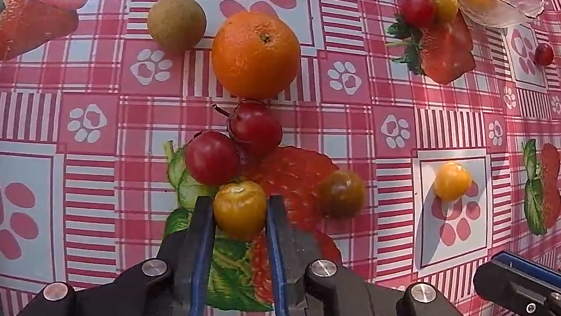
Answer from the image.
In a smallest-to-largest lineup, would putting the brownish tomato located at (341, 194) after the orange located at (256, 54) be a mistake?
yes
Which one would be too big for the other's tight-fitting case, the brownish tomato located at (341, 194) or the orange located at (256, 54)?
the orange
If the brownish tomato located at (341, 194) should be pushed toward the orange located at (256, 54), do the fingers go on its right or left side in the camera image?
right
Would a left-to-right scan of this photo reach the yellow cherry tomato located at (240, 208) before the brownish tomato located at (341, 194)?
yes
